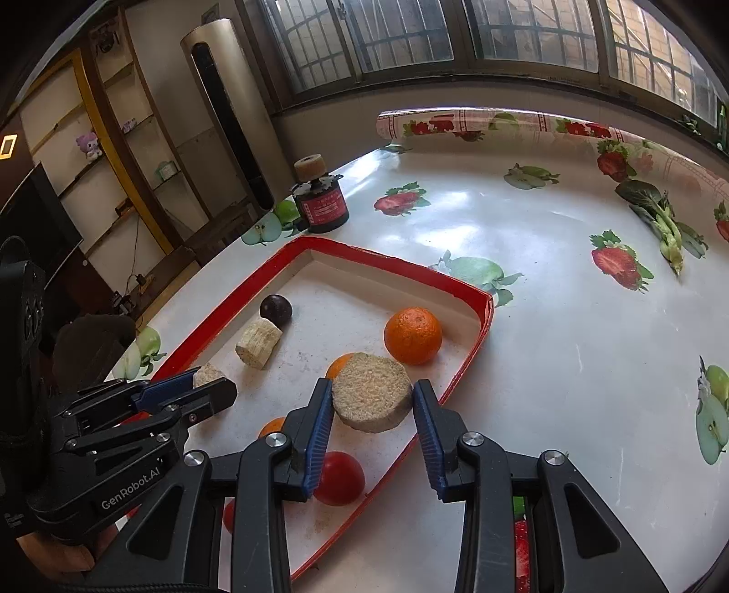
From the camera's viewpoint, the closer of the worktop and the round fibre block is the round fibre block.
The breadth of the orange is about 36mm.
